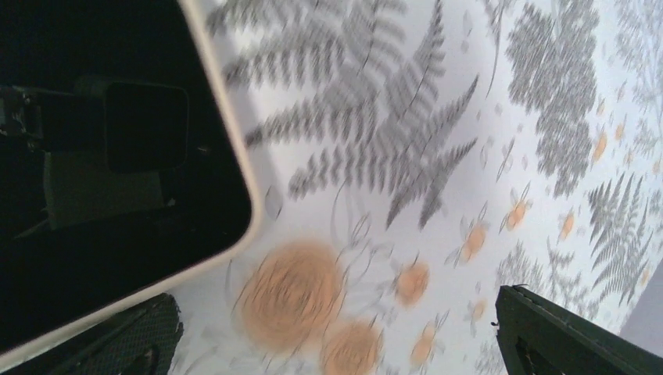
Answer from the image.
Using the case lip @ (x=44, y=340) as the origin, is the black phone @ (x=125, y=201) up or down along the image's vertical axis? Answer in JSON.
Answer:
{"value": "up"}
To withdraw sideways from the black phone @ (x=125, y=201), should the gripper move to the left or to the right? Answer in JSON.
Answer:
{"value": "right"}
In which horizontal direction in the image should the gripper be moved to increase its clearance from the case lip @ (x=44, y=340)? Answer in JSON.
Answer:
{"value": "right"}
